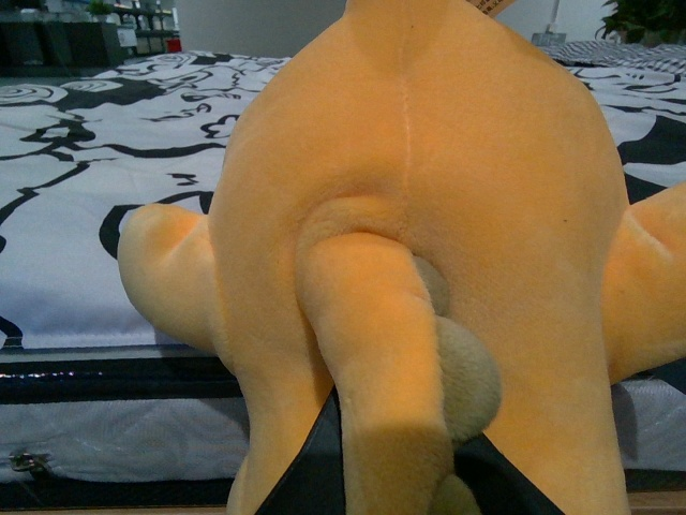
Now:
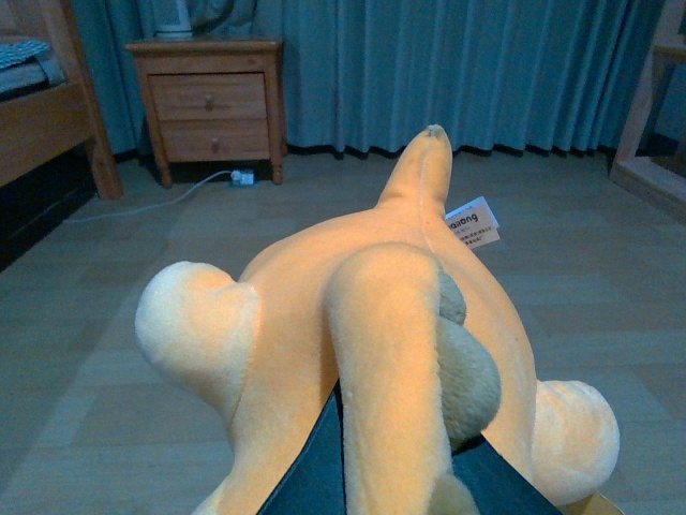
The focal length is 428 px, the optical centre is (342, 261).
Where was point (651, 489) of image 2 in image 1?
out of view
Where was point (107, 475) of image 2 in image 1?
hidden
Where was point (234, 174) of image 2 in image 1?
hidden
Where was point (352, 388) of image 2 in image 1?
on the gripper
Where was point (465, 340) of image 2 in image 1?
on the gripper
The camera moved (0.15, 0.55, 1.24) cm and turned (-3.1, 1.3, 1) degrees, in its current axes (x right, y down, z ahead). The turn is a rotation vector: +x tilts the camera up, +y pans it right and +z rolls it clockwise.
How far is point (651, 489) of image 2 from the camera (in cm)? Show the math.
Match in image 1: out of view, so can't triangulate
Depth ≈ 63.0 cm
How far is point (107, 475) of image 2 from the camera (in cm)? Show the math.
Match in image 1: hidden, so can't triangulate
Depth ≈ 65.2 cm
